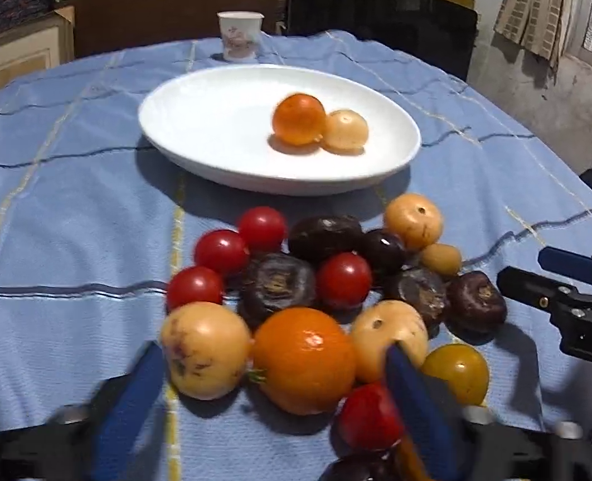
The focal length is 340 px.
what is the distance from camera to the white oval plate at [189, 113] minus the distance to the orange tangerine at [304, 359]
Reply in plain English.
The extra depth of the white oval plate at [189, 113] over the orange tangerine at [304, 359] is 191 mm.

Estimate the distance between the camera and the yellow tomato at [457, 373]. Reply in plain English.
The distance between the lens and the yellow tomato at [457, 373] is 131 mm.

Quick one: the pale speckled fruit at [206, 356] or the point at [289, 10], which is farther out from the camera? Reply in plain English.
In this photo, of the point at [289, 10] and the pale speckled fruit at [206, 356], the more distant one is the point at [289, 10].

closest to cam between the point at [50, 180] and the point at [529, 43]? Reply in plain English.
Of the two, the point at [50, 180] and the point at [529, 43], the one nearest the camera is the point at [50, 180].

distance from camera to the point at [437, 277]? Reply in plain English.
From the lens, the point at [437, 277] is about 185 mm away.

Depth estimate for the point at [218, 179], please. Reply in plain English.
From the viewpoint of this photo, the point at [218, 179] is 221 mm away.

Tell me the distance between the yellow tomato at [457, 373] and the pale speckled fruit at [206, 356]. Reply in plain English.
As the crow flies, the yellow tomato at [457, 373] to the pale speckled fruit at [206, 356] is 107 mm.

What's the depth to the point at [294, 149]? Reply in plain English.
The z-distance from the camera to the point at [294, 149] is 292 mm.

